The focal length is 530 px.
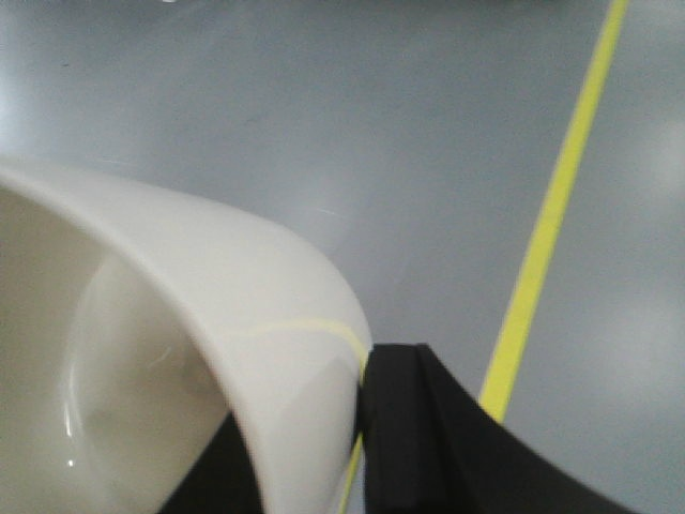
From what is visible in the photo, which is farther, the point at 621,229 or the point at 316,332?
the point at 621,229

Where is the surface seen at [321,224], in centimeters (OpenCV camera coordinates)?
(-5.8, -4.3, 156.7)

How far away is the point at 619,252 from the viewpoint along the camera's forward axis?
4.717 feet

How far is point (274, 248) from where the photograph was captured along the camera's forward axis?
0.127m

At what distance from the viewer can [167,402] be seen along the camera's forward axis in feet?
0.559

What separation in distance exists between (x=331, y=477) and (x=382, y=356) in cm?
2.6

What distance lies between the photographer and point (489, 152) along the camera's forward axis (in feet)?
5.525

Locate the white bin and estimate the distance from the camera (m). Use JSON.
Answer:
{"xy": [161, 352], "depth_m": 0.172}

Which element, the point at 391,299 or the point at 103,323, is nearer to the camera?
the point at 103,323

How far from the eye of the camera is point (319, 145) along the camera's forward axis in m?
1.778

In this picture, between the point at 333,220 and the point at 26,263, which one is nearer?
the point at 26,263

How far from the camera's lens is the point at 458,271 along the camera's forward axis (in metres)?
1.420

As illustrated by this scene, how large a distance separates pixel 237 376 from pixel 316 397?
21mm

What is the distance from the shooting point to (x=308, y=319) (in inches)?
4.54

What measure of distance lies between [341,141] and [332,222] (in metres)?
0.345

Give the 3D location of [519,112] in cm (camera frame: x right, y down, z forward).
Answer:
(60.4, -42.8, 180.5)

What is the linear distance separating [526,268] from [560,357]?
0.248 m

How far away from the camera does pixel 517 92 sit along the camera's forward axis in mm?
1866
